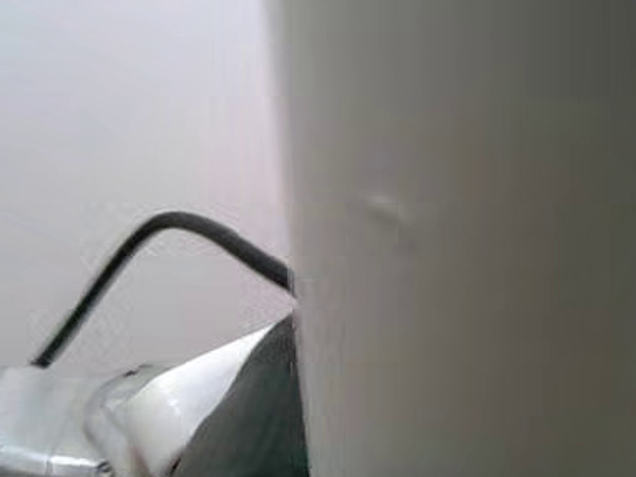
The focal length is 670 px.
Q: Please report the distance between the lens and the spot at pixel <600, 366>.
(1) 0.059 m (2) 0.036 m
A: (1) 0.059 m
Q: Say the depth of the spot at pixel <326, 246>.
(1) 0.068 m (2) 0.034 m
A: (1) 0.068 m
Q: What's the straight distance from the spot at pixel <326, 246> over to the spot at pixel <359, 363>?
A: 0.012 m
Q: From where the camera stands, is the spot at pixel <48, 467> or the spot at pixel <567, 108> closer?
(1) the spot at pixel <48, 467> (2) the spot at pixel <567, 108>
A: (2) the spot at pixel <567, 108>
Q: Now find how far the spot at pixel <48, 467> is from the spot at pixel <567, 108>.
(1) 0.114 m (2) 0.205 m (3) 0.369 m (4) 0.064 m
A: (2) 0.205 m
Q: How far does the spot at pixel <359, 363> lie from the point of view of this shot?
(1) 0.046 m (2) 0.102 m (3) 0.152 m (4) 0.068 m
A: (4) 0.068 m
